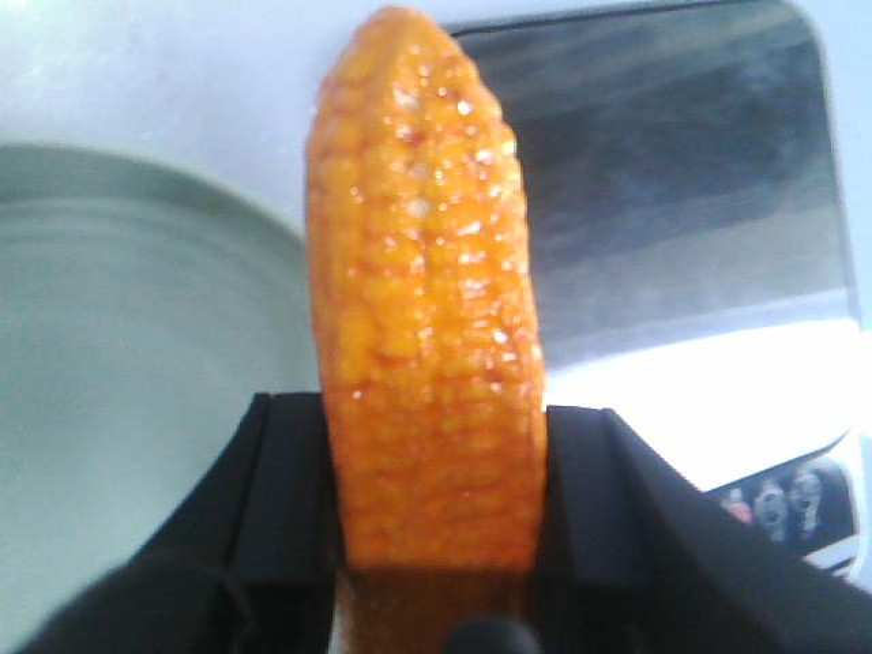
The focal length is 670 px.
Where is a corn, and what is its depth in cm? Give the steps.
Pixel: (425, 312)
Edge pixels: (314, 304), (531, 280)
Apparent size = sqrt((531 - 314)^2 + (304 - 280)^2) = 218 px
Actual size: about 3.0 cm
Distance = focal length * actual size / apparent size = 670 * 3.0 / 218 = 9.2 cm
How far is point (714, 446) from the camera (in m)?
0.197
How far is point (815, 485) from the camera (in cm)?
22.4
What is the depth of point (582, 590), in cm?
7.7
